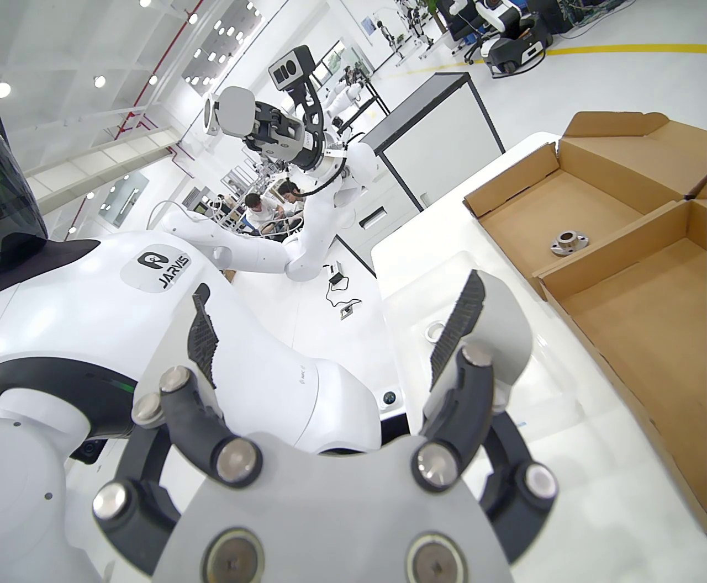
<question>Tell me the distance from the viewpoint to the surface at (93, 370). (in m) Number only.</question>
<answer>0.263</answer>
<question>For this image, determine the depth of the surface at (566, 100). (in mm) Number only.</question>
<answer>1834</answer>
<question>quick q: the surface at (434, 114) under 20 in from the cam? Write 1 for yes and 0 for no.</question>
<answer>0</answer>
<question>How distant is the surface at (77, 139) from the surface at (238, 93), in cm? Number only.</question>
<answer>605.9</answer>
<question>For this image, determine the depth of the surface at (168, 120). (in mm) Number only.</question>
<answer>5313</answer>
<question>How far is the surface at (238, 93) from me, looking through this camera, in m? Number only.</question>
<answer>0.320</answer>
